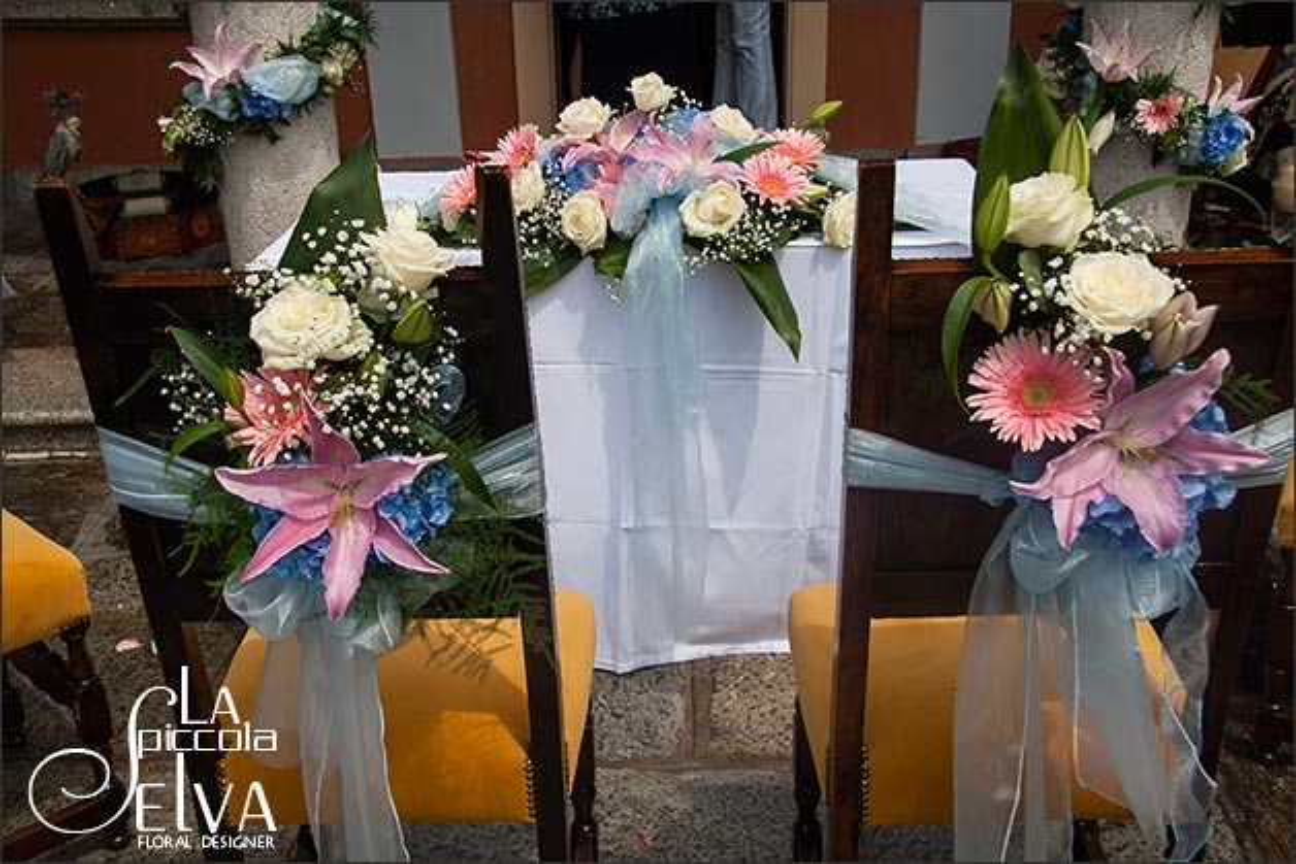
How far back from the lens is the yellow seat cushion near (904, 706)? 2.06 m
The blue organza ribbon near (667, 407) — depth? 2.67 m
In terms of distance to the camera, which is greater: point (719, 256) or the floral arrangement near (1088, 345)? Point (719, 256)
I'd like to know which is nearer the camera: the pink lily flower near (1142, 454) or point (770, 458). The pink lily flower near (1142, 454)
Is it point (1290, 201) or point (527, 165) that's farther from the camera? Point (527, 165)
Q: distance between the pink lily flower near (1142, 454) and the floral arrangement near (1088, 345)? 0.13 m
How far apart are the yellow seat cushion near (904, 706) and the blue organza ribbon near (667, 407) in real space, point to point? 0.75 m
